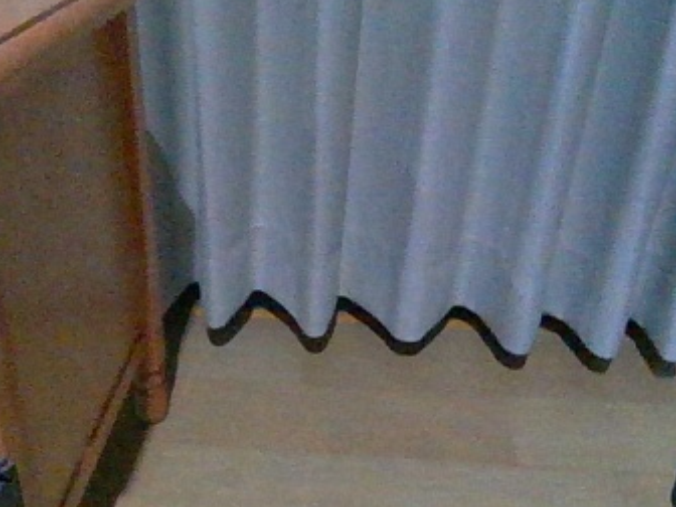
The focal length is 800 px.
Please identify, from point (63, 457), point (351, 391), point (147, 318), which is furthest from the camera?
point (351, 391)

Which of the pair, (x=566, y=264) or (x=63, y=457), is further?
(x=566, y=264)

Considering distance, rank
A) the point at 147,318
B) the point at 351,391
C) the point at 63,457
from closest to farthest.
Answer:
1. the point at 63,457
2. the point at 147,318
3. the point at 351,391

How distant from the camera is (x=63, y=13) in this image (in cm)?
53.4

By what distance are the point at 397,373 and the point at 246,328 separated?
22.0 cm

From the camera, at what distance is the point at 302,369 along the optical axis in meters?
1.033

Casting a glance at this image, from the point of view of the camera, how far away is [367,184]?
39.12 inches

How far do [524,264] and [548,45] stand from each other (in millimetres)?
261

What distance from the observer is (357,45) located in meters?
0.884

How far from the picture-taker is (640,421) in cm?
98.7

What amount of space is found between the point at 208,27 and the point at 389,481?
524 mm

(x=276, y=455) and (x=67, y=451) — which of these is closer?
(x=67, y=451)

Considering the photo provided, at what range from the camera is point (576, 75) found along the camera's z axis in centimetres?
88.0

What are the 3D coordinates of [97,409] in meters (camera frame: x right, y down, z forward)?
(-0.196, 0.127, 0.634)

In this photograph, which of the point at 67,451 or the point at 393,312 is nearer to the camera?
the point at 67,451

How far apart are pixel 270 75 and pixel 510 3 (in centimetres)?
26.7

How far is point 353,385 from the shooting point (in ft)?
3.315

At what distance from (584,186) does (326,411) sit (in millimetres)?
412

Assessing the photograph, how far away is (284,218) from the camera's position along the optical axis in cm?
100.3

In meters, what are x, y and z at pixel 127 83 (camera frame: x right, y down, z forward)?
(-0.189, -0.152, 0.718)

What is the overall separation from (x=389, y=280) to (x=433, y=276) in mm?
61

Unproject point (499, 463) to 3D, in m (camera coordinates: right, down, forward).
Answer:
(0.181, 0.237, 0.901)

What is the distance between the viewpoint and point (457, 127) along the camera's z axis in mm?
938
